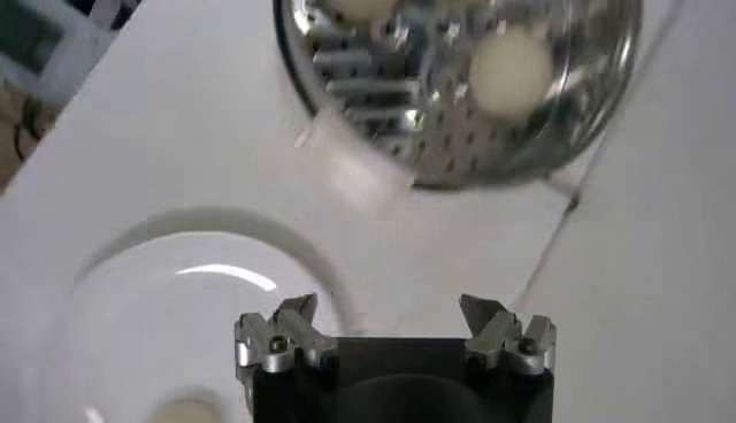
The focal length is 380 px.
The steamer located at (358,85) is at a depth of 12.7 inches.
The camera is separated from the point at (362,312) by 18.9 inches.
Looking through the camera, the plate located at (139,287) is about 15.8 inches away.
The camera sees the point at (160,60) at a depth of 16.1 inches.
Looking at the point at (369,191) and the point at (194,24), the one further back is the point at (194,24).
